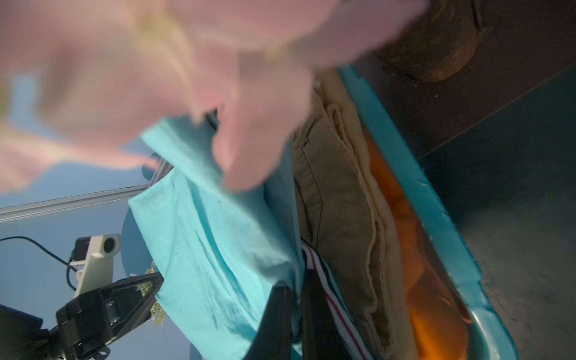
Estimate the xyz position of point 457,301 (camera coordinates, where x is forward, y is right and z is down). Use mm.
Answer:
(130, 110, 76)

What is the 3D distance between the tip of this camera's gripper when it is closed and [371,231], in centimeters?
6.6

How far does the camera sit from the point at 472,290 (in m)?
0.118

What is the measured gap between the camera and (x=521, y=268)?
174mm

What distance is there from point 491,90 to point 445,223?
134 mm

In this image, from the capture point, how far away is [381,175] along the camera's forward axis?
0.498 ft

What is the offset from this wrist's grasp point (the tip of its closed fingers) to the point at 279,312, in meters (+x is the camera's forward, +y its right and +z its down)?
(-0.027, -0.007, -0.009)

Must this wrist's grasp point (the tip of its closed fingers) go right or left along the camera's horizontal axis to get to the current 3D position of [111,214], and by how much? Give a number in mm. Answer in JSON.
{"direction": "left", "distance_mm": 697}

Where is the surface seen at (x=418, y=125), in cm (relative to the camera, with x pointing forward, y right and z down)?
(21.2, 13.9, -4.9)

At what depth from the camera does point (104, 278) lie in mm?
291

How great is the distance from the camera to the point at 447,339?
0.397 ft

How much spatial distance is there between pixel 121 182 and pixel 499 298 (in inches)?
39.78

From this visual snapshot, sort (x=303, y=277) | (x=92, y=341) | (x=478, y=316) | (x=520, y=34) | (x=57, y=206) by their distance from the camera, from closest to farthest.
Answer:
(x=303, y=277) → (x=478, y=316) → (x=520, y=34) → (x=92, y=341) → (x=57, y=206)

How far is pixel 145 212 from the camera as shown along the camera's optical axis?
27.5 centimetres

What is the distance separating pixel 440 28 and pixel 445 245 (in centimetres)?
12.0

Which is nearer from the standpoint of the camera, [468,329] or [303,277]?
[303,277]

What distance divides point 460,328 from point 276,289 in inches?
5.13

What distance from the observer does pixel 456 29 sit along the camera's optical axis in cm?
12.7

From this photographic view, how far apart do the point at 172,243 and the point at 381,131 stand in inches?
10.34

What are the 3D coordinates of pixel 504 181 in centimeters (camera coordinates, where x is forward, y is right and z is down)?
(17.5, 18.9, 0.5)

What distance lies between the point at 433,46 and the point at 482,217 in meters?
0.155

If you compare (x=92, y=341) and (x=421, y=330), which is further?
(x=92, y=341)

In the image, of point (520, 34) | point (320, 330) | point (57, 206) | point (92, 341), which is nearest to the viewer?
point (320, 330)

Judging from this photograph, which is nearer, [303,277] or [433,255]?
[303,277]

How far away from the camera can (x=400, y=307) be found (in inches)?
4.83

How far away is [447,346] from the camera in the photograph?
12.0 centimetres

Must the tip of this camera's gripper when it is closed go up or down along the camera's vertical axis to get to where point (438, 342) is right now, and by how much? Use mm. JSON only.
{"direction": "down", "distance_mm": 42}
